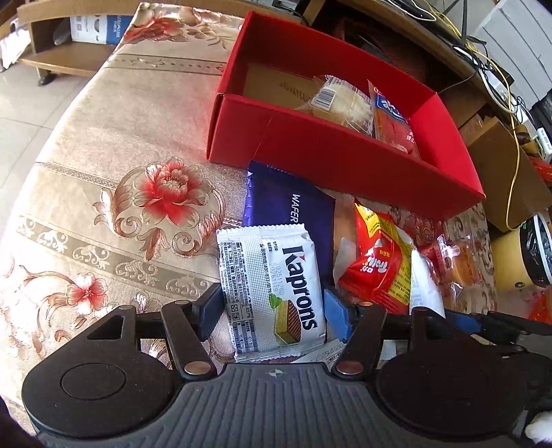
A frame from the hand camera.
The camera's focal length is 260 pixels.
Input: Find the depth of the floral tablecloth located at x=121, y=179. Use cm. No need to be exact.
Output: 16 centimeters, roughly.
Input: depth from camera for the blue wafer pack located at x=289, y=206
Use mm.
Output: 188 millimeters, roughly.
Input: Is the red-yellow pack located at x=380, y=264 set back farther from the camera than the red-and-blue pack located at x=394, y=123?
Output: no
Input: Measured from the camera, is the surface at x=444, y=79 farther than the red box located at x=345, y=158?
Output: yes
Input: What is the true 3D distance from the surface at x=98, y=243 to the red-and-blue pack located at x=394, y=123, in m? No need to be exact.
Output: approx 0.29 meters
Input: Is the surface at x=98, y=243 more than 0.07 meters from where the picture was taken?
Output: yes
